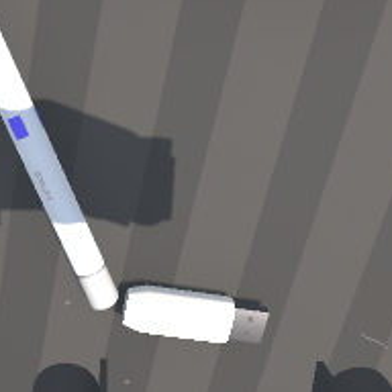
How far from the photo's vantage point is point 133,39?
0.169 meters

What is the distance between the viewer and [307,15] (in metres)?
0.175

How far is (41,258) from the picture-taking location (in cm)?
18.5

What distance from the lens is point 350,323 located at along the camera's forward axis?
0.693 feet

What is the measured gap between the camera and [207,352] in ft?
0.676

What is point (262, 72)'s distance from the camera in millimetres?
178

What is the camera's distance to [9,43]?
16.3cm
